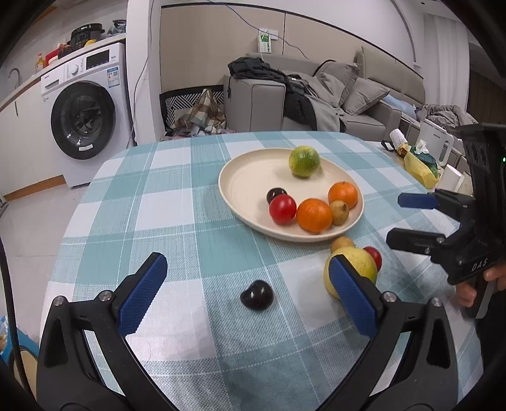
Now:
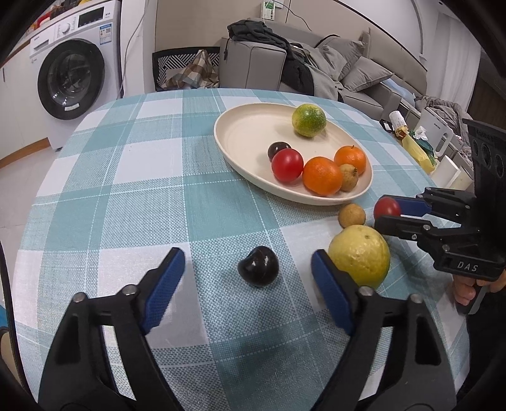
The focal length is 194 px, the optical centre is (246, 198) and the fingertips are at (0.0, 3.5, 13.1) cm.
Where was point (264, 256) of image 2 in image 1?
[260, 288]
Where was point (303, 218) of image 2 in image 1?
[298, 254]
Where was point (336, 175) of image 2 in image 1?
[325, 214]
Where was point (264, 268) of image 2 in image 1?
[259, 296]
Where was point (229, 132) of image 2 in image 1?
[232, 181]
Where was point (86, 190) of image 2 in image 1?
[111, 235]
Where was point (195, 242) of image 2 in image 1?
[206, 278]
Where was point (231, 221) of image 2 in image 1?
[235, 261]
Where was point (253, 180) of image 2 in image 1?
[253, 226]
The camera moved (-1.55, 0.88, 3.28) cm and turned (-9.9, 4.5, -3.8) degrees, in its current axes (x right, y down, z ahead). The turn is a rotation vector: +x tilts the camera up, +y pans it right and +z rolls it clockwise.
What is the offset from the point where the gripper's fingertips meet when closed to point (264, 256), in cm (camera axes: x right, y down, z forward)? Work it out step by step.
In image 1: (260, 288)
Lens distortion: small
Corrected for the turn = (260, 288) rotated by (9.9, -4.5, 3.8) degrees = (240, 250)
Shift in x = 240 - 264 = -24 px
Pixels from centre = 240 - 246 = -6 px
Depth = (focal length * move right - pixels from centre * move ahead) / shift = (194 * (-1.55) - (-6) * 3.28) / (-24) = (-300.7 - (-19.68)) / (-24) = -281.02 / (-24) = 11.7 cm
Right of the camera = (x - centre x) * depth / focal length = (264 - 246) * 11.7 / 194 = 1.1 cm
Down from the camera = (y - centre y) * depth / focal length = (256 - 198) * 11.7 / 194 = 3.5 cm
From the fingertips = (right, down, depth) - fingertips = (1.1, 3.5, 11.7) - (0.0, 3.5, 13.1) = (1.1, 0.0, -1.4) cm
Would closing now pinch that exact spot? yes
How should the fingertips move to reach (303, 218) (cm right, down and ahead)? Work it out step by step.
In image 1: (298, 254)
Lens distortion: small
Corrected for the turn = (298, 254) rotated by (9.9, -4.5, 3.8) degrees = (278, 221)
Shift in x = 278 - 303 = -25 px
Pixels from centre = 278 - 246 = 32 px
Depth = (focal length * move right - pixels from centre * move ahead) / shift = (194 * (-1.55) - 32 * 3.28) / (-25) = (-300.7 - 104.96) / (-25) = -405.66 / (-25) = 16.2 cm
Right of the camera ≈ 4.9 cm
Down from the camera ≈ 1.8 cm
From the fingertips = (right, down, depth) - fingertips = (4.9, 1.8, 16.2) - (0.0, 3.5, 13.1) = (4.9, -1.7, 3.1) cm
Would closing now pinch that exact spot? no
